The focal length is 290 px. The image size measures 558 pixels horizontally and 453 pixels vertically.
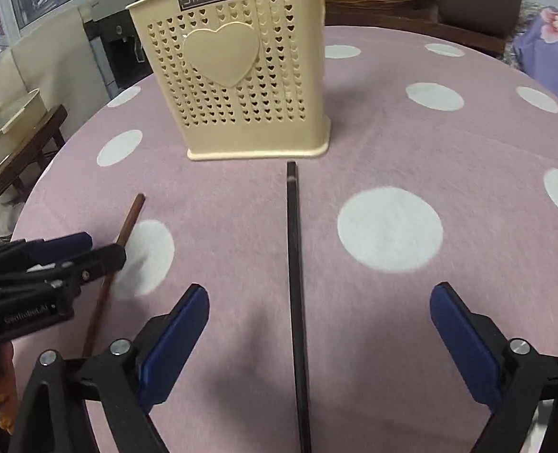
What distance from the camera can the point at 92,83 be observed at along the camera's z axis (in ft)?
2.809

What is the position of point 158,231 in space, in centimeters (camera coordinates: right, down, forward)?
(-9.5, 0.5, 21.7)

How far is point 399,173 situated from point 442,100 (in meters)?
0.145

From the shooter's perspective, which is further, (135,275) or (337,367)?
(135,275)

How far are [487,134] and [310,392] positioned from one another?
27.1cm

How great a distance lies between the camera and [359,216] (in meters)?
0.192

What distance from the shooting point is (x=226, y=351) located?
0.152 m

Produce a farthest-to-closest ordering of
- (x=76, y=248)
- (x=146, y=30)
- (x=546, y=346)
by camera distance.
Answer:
(x=76, y=248) > (x=146, y=30) > (x=546, y=346)

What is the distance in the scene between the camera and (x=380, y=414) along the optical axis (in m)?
0.116

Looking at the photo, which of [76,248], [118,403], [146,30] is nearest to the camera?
[118,403]

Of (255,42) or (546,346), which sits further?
(255,42)

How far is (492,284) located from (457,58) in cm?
39.0

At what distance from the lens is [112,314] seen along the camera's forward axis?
17.7 cm

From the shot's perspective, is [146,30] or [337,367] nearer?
[337,367]

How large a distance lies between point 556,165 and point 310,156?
0.802 ft

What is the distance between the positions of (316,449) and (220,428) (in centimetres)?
4.9

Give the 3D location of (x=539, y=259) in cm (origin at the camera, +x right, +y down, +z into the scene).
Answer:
(17.2, 2.7, 13.9)

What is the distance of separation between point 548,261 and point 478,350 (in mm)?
141

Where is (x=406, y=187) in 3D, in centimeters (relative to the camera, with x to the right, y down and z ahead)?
(9.3, -2.8, 20.0)

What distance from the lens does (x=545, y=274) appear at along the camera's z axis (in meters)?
0.131

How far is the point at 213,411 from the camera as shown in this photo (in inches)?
5.15

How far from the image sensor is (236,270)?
183 millimetres

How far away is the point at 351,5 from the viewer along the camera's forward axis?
60.7 centimetres
